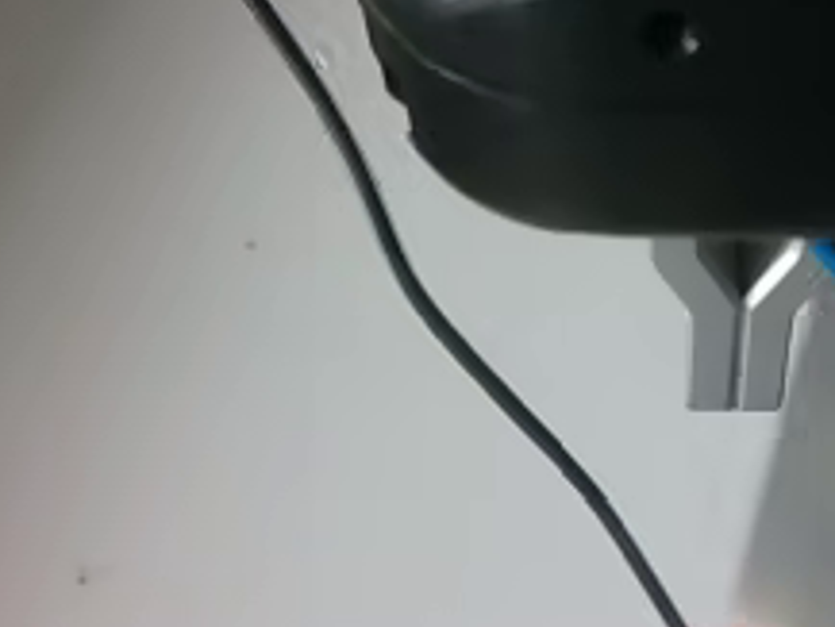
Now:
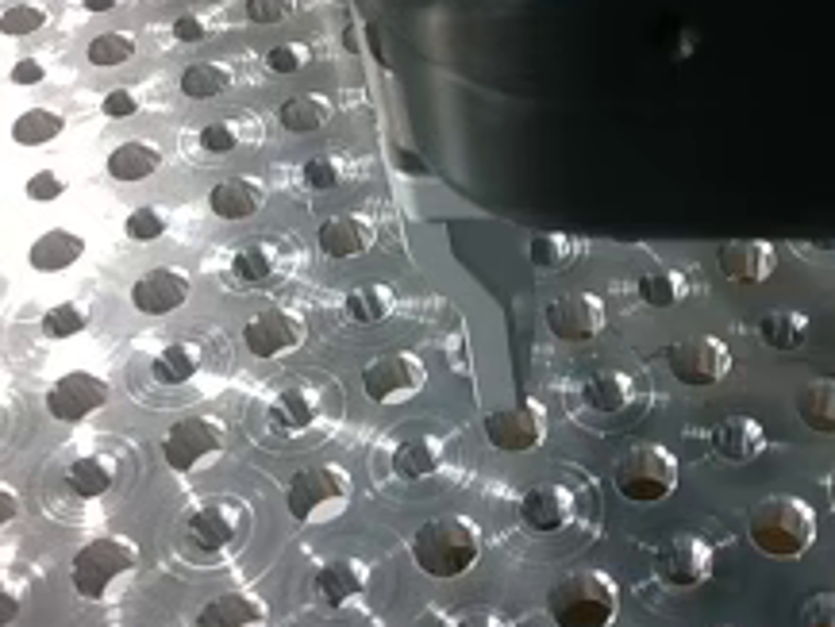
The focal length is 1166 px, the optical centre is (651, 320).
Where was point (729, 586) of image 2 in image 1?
out of view
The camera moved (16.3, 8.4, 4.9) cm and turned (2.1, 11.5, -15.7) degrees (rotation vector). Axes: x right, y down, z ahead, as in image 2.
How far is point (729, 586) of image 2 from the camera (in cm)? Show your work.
Same point in image 1: out of view, so can't triangulate
Depth ≈ 15.3 cm
